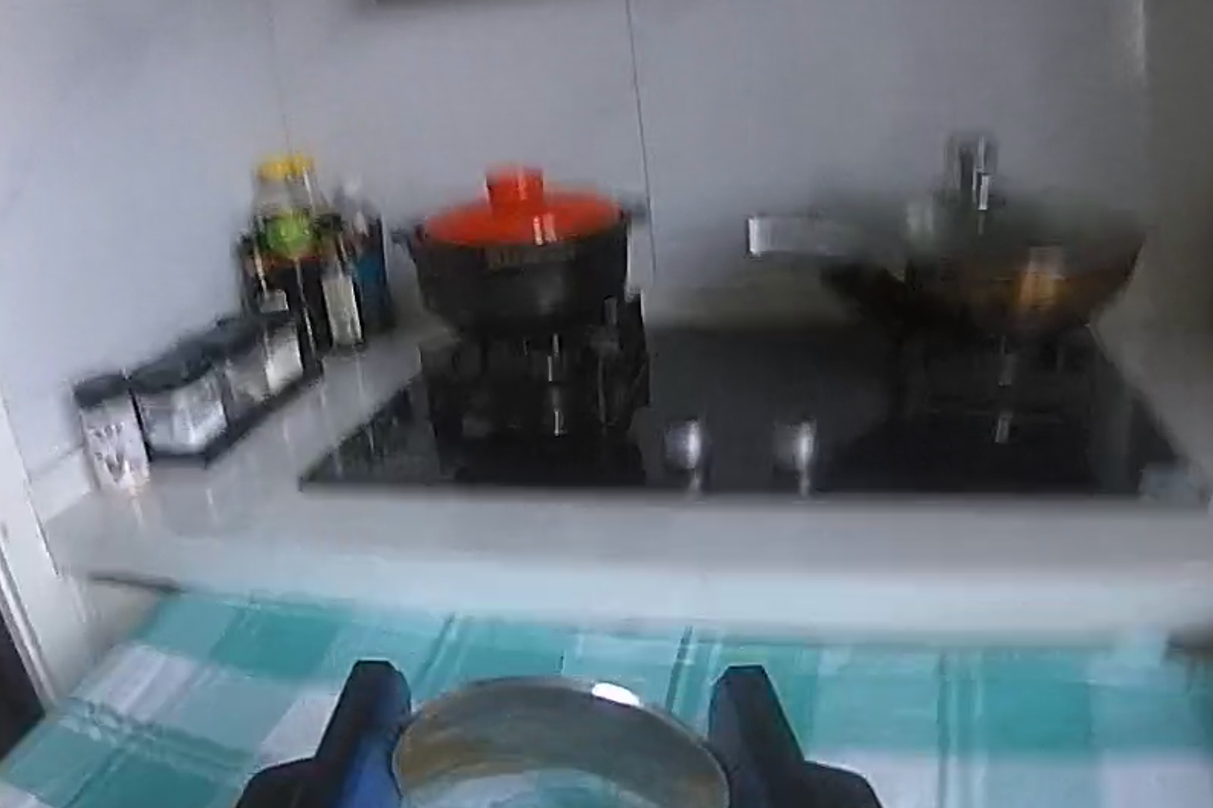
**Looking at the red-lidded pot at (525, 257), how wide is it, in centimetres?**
About 21.0 centimetres.

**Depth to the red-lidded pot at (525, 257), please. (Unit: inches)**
Roughly 33.0 inches.

